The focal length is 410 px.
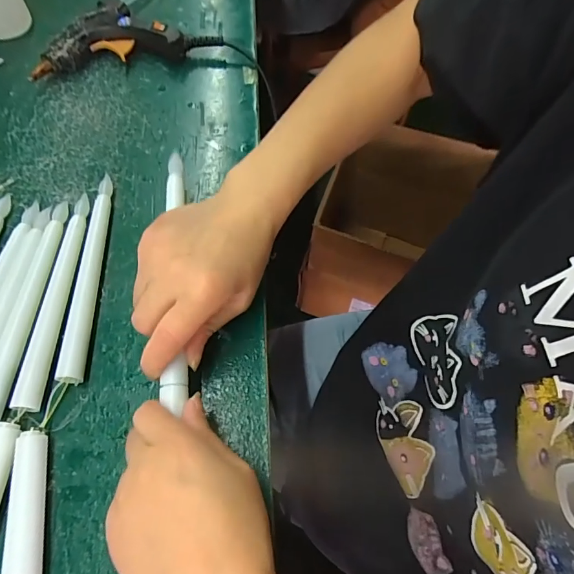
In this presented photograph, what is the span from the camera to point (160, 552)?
0.178m

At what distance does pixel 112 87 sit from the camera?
0.395m

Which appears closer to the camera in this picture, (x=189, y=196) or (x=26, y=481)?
(x=26, y=481)

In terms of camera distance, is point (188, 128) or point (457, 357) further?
point (188, 128)

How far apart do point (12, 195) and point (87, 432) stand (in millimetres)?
210

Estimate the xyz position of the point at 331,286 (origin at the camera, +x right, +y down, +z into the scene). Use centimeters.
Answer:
(10.3, 0.0, 96.2)

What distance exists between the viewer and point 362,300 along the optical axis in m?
0.966

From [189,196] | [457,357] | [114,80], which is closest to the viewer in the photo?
[457,357]

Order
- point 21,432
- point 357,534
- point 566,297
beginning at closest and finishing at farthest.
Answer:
point 566,297, point 21,432, point 357,534

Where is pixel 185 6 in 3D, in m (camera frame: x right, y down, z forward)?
(-0.110, -0.298, 0.456)

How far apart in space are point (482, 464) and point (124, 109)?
1.337 feet

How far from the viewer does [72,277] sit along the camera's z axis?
0.298 m

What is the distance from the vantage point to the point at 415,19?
1.007ft

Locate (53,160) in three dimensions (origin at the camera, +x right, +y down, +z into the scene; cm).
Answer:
(-20.0, -10.7, 35.1)

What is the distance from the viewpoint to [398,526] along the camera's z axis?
391mm

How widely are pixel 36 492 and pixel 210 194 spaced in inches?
9.58

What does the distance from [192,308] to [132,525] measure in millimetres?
112

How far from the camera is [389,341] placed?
1.302 ft

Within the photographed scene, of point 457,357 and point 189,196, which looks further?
point 189,196

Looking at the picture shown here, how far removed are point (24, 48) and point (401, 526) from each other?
0.599 metres

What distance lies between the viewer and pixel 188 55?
1.382 feet

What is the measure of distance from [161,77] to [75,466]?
0.352m

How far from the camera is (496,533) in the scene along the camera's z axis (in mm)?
241
